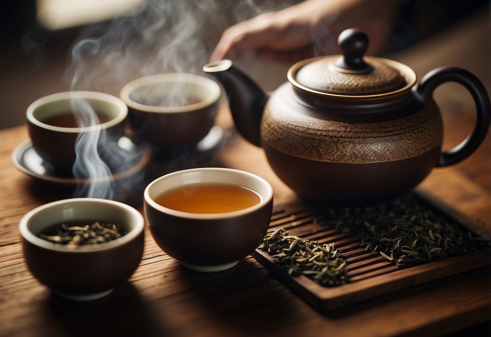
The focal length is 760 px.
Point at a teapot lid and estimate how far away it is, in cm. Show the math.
Position in the image: (351, 71)
Edges: (289, 71), (413, 71)
Span in pixels = 413 - 289 = 124 px
Actual span ≈ 8.3 cm
Depth = focal length · actual span / span in pixels = 760 · 8.3 / 124 = 50.9 cm
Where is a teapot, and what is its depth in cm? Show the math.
Position in the image: (350, 122)
Edges: (232, 115), (486, 133)
Span in pixels = √((486 - 232)² + (133 - 115)²) = 255 px
Actual span ≈ 16.9 cm
Depth = focal length · actual span / span in pixels = 760 · 16.9 / 255 = 50.4 cm
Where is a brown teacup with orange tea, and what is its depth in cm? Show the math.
Position in the image: (209, 216)
Edges: (145, 216), (270, 214)
Span in pixels = √((270 - 145)² + (216 - 214)²) = 125 px
Actual span ≈ 7.4 cm
Depth = focal length · actual span / span in pixels = 760 · 7.4 / 125 = 45.0 cm
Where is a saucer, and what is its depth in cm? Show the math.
Position in the image: (48, 175)
Edges: (14, 165), (149, 161)
Span in pixels = √((149 - 14)² + (165 - 161)²) = 135 px
Actual span ≈ 10.2 cm
Depth = focal length · actual span / span in pixels = 760 · 10.2 / 135 = 57.4 cm
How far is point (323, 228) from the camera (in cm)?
51.4
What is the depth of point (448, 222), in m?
0.524
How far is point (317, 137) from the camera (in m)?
0.494
